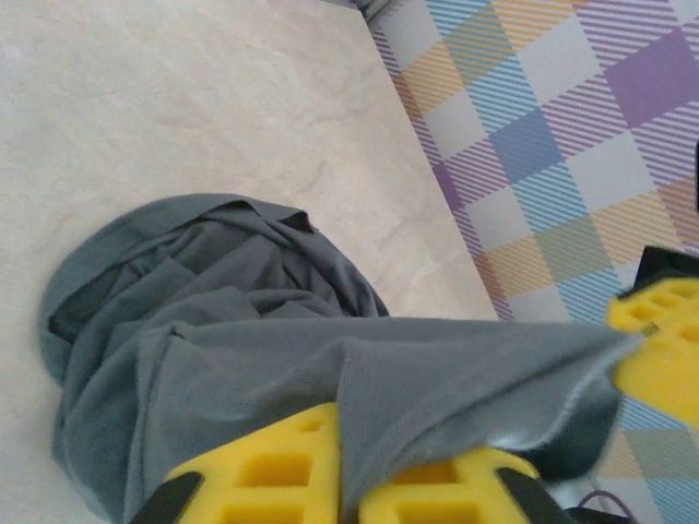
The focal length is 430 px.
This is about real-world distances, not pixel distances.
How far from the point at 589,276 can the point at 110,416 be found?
0.660 m

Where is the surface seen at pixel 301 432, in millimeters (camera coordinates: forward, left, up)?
(76, 7, -30)

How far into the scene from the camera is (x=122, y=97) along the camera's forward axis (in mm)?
361

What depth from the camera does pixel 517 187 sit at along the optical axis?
684 millimetres

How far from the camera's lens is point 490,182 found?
2.323 feet

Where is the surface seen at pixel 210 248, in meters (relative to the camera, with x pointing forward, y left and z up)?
(0.353, 0.110, 0.012)

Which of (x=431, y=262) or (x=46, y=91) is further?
(x=431, y=262)

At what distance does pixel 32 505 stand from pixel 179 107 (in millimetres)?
324

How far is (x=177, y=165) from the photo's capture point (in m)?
0.377

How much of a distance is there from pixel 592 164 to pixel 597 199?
0.051 metres

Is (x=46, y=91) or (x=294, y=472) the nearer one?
(x=294, y=472)

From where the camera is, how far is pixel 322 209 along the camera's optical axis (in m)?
0.486

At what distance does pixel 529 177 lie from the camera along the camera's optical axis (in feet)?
2.195

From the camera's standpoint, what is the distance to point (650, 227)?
0.588m

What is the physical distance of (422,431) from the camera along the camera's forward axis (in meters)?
0.073

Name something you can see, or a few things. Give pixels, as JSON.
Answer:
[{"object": "cloth", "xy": [218, 328]}]

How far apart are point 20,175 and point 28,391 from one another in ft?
0.479

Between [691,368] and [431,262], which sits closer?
[691,368]
